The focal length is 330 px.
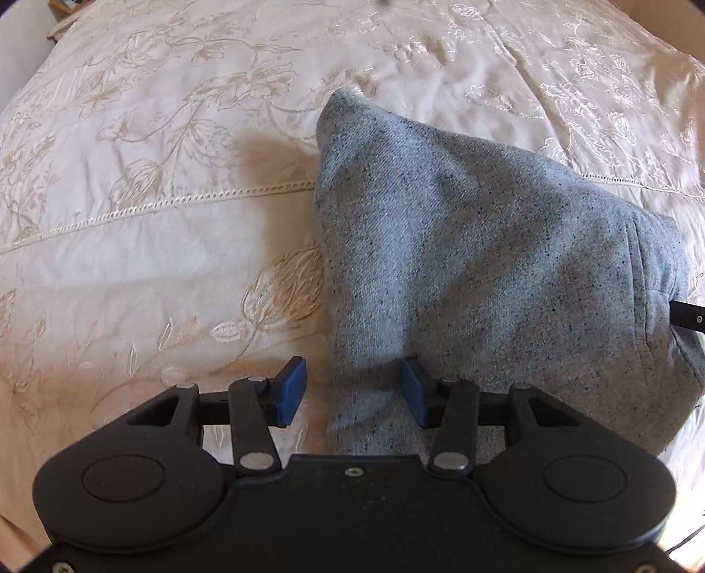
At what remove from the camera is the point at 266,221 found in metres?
0.18

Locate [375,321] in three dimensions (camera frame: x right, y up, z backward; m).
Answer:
(0.008, -0.013, -0.137)

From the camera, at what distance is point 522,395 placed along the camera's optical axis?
0.09 meters

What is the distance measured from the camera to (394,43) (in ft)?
0.82

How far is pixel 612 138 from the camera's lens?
240 millimetres

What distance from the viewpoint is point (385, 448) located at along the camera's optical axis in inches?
5.19

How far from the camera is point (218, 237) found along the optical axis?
6.68 inches

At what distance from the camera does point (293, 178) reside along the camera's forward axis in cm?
18.9

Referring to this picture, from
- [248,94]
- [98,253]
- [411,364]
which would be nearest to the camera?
[411,364]

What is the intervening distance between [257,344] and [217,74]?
0.802 ft

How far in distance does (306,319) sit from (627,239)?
18.6cm

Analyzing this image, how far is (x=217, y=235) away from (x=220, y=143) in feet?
0.26

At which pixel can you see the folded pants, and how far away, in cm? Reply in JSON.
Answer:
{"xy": [485, 273], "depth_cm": 13.9}

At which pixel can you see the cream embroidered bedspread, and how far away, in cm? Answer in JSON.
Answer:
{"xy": [154, 221], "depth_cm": 17.0}

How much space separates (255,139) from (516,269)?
182 mm

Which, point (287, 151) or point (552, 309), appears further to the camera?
point (287, 151)

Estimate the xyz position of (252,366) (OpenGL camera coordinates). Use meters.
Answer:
(-0.050, -0.036, -0.148)

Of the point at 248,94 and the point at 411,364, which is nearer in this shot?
the point at 411,364

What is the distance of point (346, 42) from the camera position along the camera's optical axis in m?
0.25
